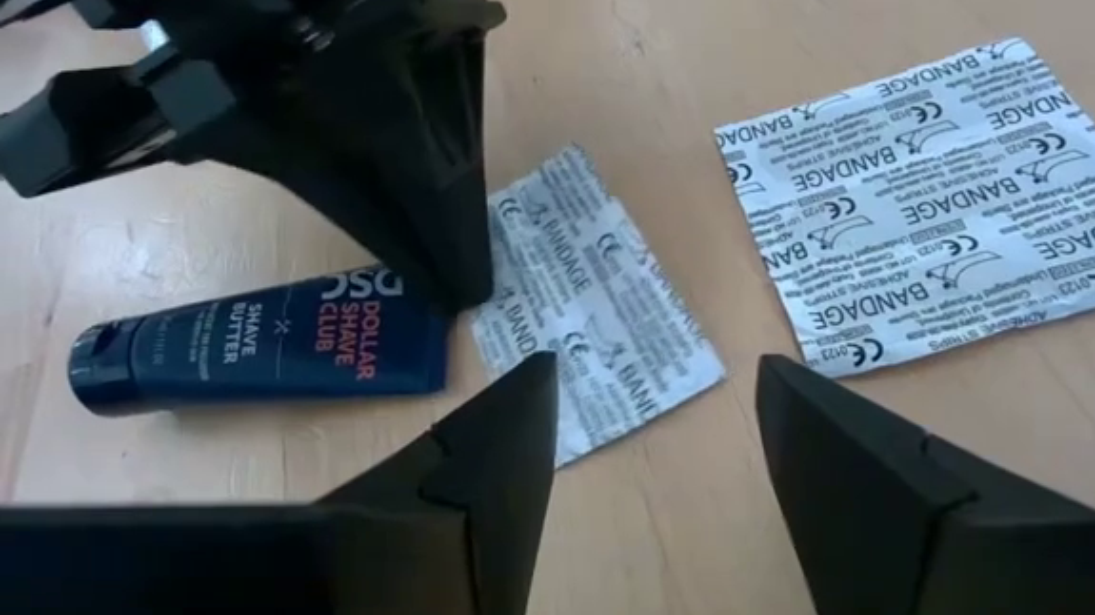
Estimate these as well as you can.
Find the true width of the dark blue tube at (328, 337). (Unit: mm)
31mm
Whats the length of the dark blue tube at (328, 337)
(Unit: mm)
104mm
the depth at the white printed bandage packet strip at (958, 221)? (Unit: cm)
15.3cm
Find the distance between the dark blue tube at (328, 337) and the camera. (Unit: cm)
17.2cm
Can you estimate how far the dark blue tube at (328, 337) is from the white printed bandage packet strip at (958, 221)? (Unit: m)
0.169m
